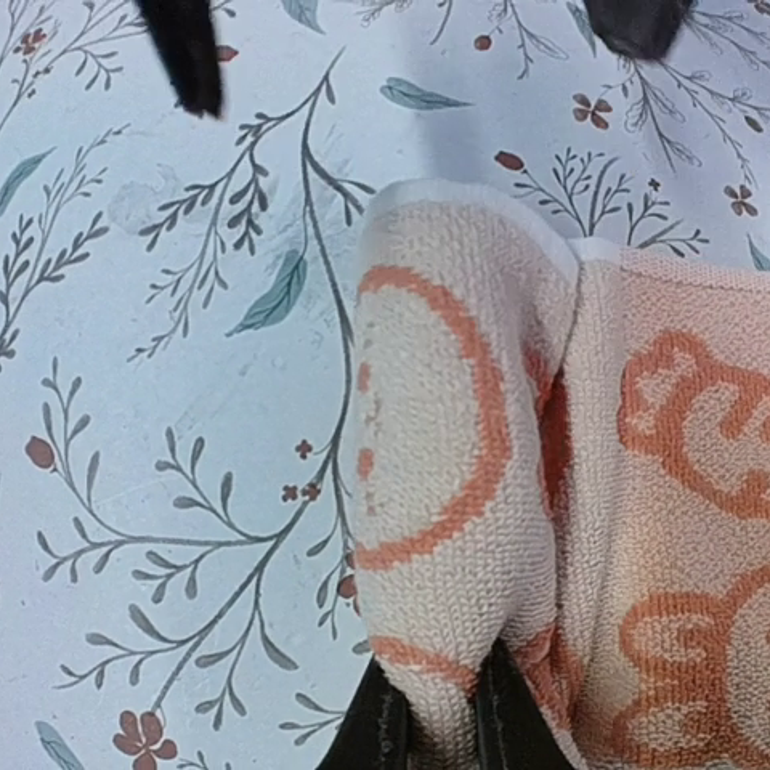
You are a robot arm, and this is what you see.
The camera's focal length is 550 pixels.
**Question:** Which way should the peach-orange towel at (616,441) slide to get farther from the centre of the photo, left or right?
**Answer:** right

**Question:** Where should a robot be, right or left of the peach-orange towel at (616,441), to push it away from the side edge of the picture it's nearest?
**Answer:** right

